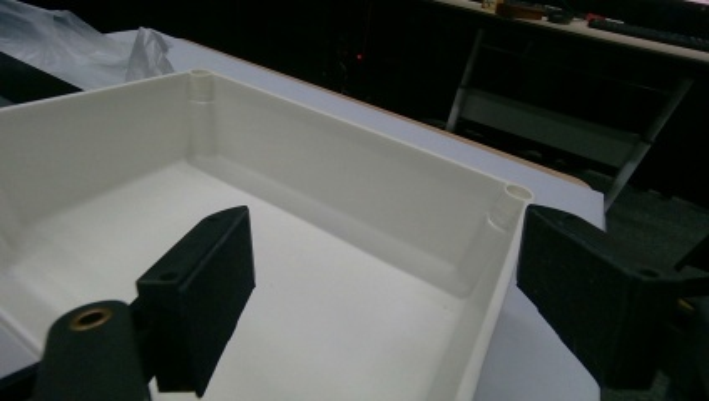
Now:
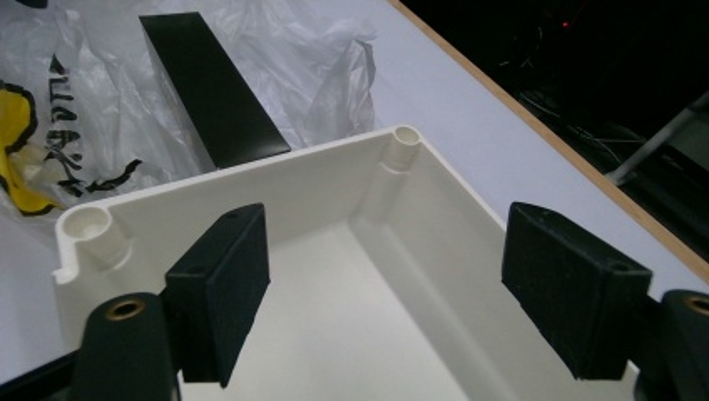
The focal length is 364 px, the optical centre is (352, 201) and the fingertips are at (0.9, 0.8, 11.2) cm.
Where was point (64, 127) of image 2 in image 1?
out of view
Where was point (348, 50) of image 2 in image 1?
[139, 35]
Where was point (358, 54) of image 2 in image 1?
[148, 33]
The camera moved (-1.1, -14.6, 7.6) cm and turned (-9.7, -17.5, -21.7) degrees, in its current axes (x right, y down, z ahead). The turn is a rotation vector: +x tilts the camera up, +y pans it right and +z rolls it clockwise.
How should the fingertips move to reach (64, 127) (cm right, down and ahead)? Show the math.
Match in image 1: out of view, so can't triangulate
Depth ≈ 24.0 cm
Right of the camera ≈ -19.2 cm
Down from the camera ≈ -4.9 cm
Offset = (right, down, depth) − fingertips = (-19.2, -4.9, 24.0) − (0.9, 0.8, 11.2) = (-20.1, -5.7, 12.8) cm
Between the fingers? no
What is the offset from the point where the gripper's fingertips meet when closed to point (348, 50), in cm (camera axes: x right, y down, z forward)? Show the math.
Match in image 1: (139, 35)
Lens distortion: small
With the camera's turn undone = (139, 35) rotated by (9.7, 17.5, 21.7) degrees = (337, -74)
Parallax in y = -74 − 50 = -124 px
Pixels from centre = -74 − 201 = -275 px
Depth = (focal length × move down − pixels from centre × move ahead) ÷ parallax = (364 × (-14.6) − (-275) × 7.6) ÷ (-124) = (-5314.4 − (-2090)) ÷ (-124) = -3224.4 ÷ (-124) = 26.0 cm
Right of the camera = (x − centre x) × depth ÷ focal length = (348 − 352) × 26.0 ÷ 364 = -0.3 cm
Down from the camera = (y − centre y) × depth ÷ focal length = (50 − 201) × 26.0 ÷ 364 = -10.8 cm
Offset = (right, down, depth) − fingertips = (-0.3, -10.8, 26.0) − (0.9, 0.8, 11.2) = (-1.2, -11.6, 14.8) cm
Between the fingers? no
